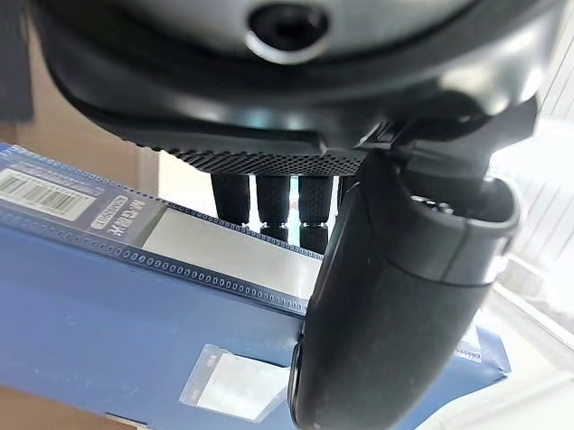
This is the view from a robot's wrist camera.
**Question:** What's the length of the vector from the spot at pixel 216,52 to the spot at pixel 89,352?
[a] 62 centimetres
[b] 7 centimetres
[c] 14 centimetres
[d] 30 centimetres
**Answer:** [c] 14 centimetres

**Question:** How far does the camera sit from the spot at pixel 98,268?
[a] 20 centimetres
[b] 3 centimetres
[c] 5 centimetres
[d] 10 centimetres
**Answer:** [d] 10 centimetres

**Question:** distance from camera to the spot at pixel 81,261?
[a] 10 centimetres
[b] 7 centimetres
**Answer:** [a] 10 centimetres

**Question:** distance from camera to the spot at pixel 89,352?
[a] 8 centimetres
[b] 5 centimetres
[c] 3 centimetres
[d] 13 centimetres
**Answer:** [d] 13 centimetres

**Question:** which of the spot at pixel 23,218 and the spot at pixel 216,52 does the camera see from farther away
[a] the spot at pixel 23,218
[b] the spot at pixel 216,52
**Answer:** [a] the spot at pixel 23,218

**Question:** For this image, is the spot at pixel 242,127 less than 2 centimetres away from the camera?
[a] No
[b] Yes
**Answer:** [a] No

